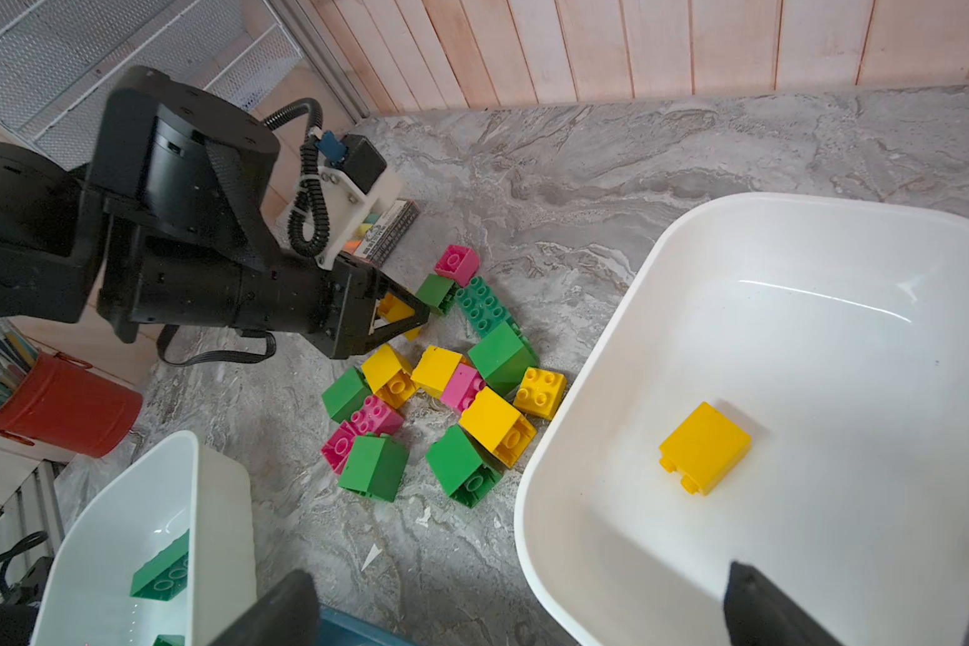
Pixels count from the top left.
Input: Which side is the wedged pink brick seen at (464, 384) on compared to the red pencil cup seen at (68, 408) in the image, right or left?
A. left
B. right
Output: B. right
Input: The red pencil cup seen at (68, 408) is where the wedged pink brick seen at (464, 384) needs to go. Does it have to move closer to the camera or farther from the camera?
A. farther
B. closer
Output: A. farther
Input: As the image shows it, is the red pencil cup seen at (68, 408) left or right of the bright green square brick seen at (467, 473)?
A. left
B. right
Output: A. left
